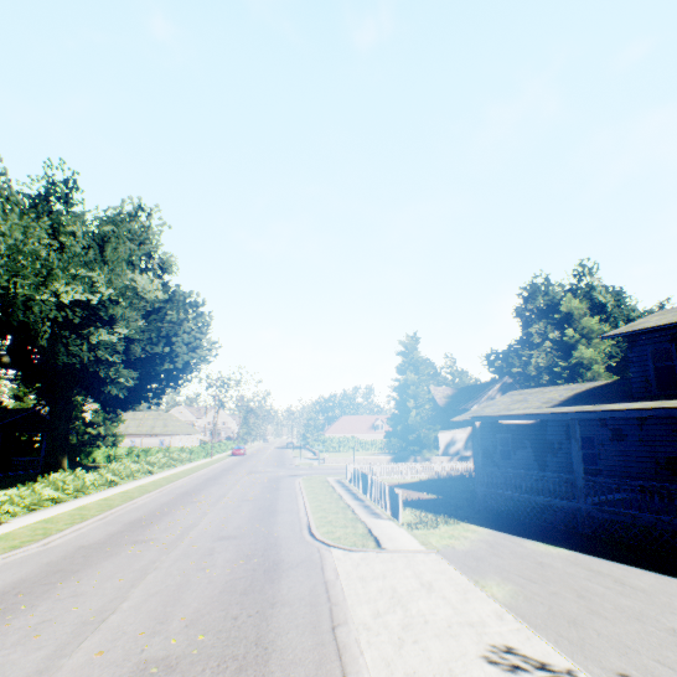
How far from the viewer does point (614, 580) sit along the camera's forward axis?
9152 millimetres

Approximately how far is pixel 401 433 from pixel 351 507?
29742mm

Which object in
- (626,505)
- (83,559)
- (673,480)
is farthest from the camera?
(673,480)

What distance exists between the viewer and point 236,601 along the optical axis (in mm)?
8419

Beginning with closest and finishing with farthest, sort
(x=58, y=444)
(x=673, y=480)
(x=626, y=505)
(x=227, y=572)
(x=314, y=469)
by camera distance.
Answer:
(x=227, y=572), (x=626, y=505), (x=673, y=480), (x=58, y=444), (x=314, y=469)

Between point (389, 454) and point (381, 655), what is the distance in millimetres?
62019

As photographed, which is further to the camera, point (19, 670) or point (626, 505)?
point (626, 505)

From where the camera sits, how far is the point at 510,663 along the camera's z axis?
5.82 metres

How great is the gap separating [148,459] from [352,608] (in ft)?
107

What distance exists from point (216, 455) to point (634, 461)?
5757cm

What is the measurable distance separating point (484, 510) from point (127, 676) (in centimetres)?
1596

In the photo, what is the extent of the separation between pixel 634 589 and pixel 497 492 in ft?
27.7

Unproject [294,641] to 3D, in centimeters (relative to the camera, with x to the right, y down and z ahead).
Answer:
(-75, 534, 673)

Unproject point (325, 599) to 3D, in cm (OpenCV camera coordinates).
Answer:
(-26, 575, 841)

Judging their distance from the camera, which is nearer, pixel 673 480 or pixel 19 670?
pixel 19 670

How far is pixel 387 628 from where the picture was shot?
7.02 metres

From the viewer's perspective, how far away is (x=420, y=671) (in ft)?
18.6

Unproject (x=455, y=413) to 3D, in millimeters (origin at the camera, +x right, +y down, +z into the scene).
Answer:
(17562, 11422, 57487)

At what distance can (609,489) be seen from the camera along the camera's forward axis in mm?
17435

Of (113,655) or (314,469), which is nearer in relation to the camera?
(113,655)

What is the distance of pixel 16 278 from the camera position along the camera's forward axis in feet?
66.8

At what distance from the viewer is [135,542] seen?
13.4m

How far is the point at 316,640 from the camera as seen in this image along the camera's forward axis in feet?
22.1
